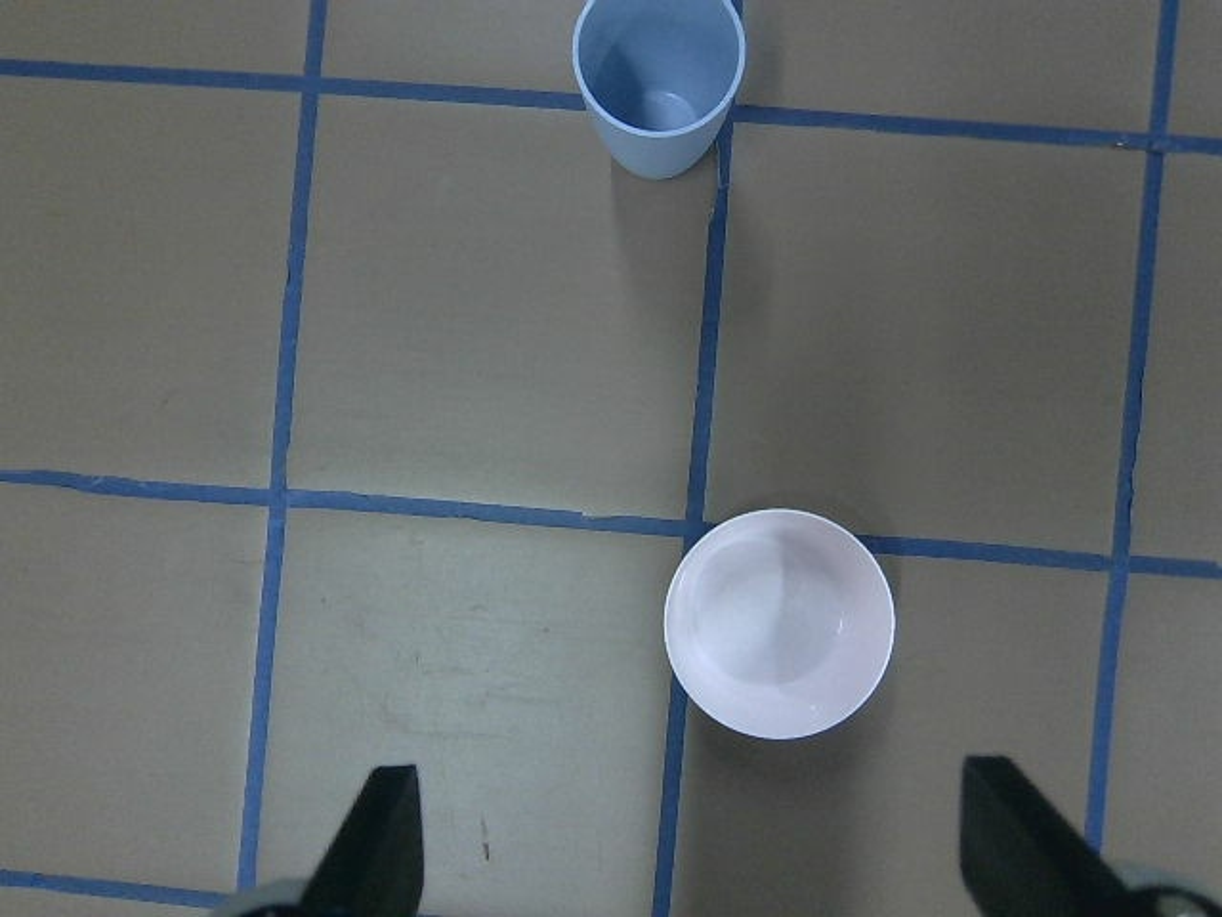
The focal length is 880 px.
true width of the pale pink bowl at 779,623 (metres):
0.119
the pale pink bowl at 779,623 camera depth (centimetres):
49.7
